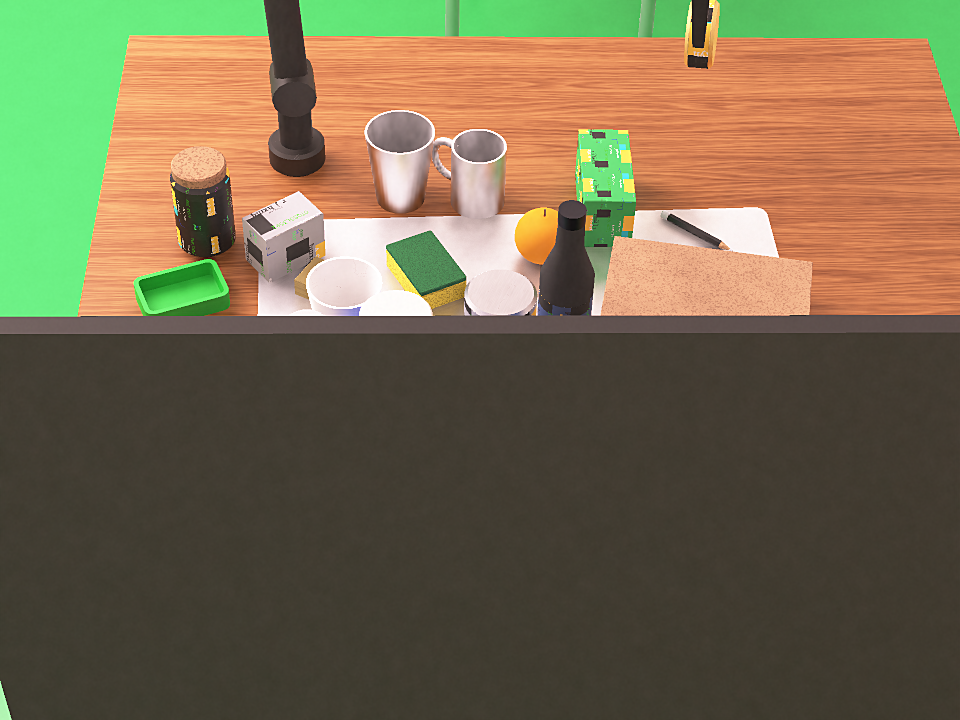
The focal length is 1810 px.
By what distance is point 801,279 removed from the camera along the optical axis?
2.096m

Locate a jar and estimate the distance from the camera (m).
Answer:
(202,201), 2.111 m

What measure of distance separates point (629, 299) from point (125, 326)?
78.3 cm

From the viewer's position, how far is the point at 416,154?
2.169 m

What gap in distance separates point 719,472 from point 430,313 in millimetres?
489

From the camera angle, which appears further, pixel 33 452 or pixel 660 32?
pixel 660 32

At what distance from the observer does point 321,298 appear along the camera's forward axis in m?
2.071

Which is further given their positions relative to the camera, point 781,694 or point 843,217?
point 843,217

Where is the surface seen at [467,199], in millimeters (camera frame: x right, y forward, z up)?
(-15, 2222, 197)

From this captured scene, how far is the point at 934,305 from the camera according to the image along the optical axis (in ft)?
7.063

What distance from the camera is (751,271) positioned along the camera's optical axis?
2.104 m

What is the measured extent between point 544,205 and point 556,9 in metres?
1.684

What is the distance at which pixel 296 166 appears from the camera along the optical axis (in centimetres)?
227.3

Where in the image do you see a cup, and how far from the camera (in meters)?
[400,158], 2.167 meters

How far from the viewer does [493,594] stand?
5.509 feet

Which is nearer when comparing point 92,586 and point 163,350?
point 163,350

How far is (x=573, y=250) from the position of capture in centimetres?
192.9

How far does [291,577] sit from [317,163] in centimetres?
77.6

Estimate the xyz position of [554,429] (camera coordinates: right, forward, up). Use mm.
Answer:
(63, 1516, -58)
